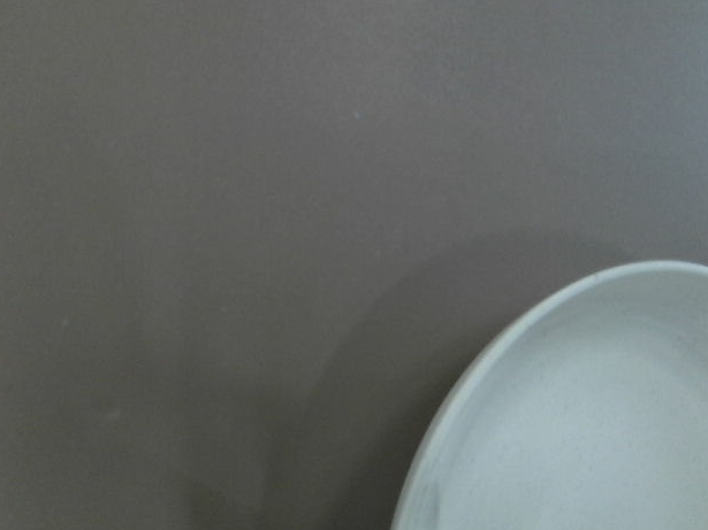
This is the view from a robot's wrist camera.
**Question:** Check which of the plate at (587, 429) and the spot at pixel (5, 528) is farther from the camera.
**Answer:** plate at (587, 429)

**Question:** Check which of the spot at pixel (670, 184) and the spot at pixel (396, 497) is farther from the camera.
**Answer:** spot at pixel (670, 184)

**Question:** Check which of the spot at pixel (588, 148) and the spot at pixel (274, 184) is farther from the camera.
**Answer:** spot at pixel (588, 148)

